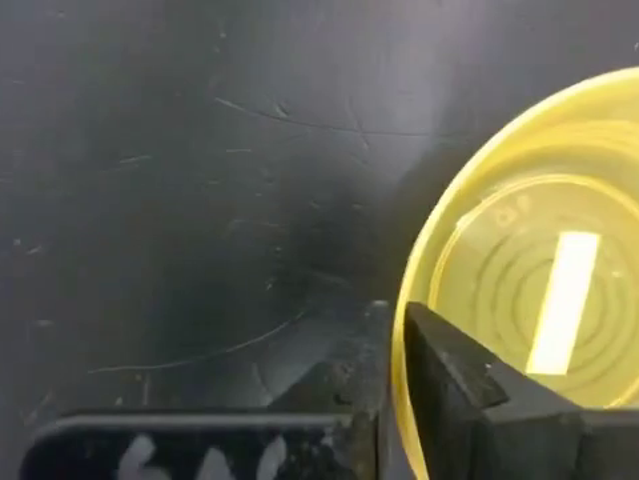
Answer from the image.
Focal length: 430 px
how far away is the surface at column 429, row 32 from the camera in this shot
11.7 cm
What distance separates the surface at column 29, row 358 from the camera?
12.3 cm
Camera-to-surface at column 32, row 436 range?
12.4 cm
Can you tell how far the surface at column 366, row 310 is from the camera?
12.3 cm
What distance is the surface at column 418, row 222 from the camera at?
12.1 cm
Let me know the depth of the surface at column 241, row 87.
11.8 cm
